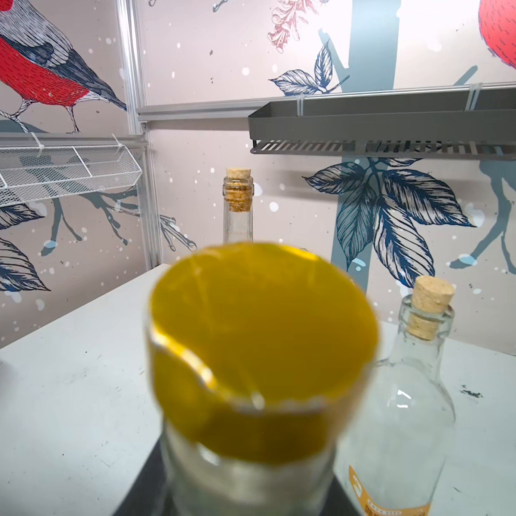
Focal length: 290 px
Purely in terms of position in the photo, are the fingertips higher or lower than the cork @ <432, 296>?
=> The fingertips are lower in the photo.
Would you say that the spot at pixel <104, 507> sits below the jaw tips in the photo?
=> Yes.
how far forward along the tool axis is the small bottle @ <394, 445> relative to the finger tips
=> Looks like 6.6 centimeters.
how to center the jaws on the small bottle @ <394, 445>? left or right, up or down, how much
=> Jog 11.2 centimeters to the right and 11.7 centimeters down.
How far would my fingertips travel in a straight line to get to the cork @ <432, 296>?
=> It measures 15.0 centimeters.
